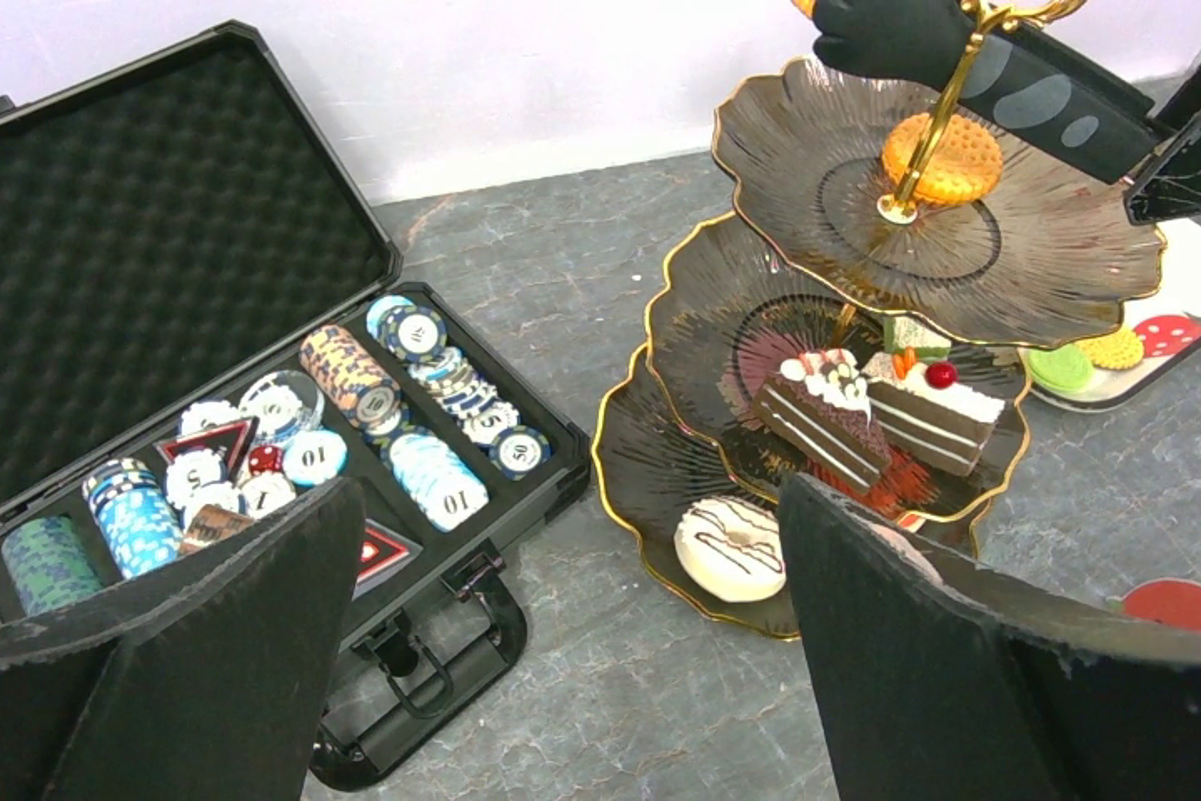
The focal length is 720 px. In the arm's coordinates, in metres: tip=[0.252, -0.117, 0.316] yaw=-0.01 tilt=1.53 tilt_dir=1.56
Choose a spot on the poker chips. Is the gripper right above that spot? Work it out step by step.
Poker chips: pixel (427, 469)
Spot straight below the gripper: (594, 771)
Gap right in the picture ≈ -0.101 m
Gap up in the picture ≈ 0.164 m
Picture right, in the arm's axes = (cos(yaw), sin(yaw)) = (cos(-0.01), sin(-0.01)) = (1.000, -0.010)
Picture up, in the arm's axes = (-sin(yaw), cos(yaw)) = (0.010, 1.000)
Move = gap right × picture right + gap up × picture up = -0.101 × (1.000, -0.010) + 0.164 × (0.010, 1.000) = (-0.099, 0.165) m
Target = tip + move = (0.252, -0.117) + (-0.099, 0.165) = (0.153, 0.048) m
Distance to move = √((-0.099)² + 0.165²) = 0.192 m
Lined up (within 0.02 m)? 0.192 ≥ 0.02, so no
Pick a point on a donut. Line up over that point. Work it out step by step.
Donut: pixel (731, 549)
Spot straight below the gripper: (594, 771)
Gap right in the picture ≈ 0.082 m
Gap up in the picture ≈ 0.106 m
Picture right, in the arm's axes = (cos(yaw), sin(yaw)) = (cos(-0.01), sin(-0.01)) = (1.000, -0.010)
Picture up, in the arm's axes = (-sin(yaw), cos(yaw)) = (0.010, 1.000)
Move = gap right × picture right + gap up × picture up = 0.082 × (1.000, -0.010) + 0.106 × (0.010, 1.000) = (0.083, 0.105) m
Target = tip + move = (0.252, -0.117) + (0.083, 0.105) = (0.335, -0.012) m
Distance to move = √(0.083² + 0.105²) = 0.134 m
Already lined up (within 0.02 m)? 0.134 ≥ 0.02, so no
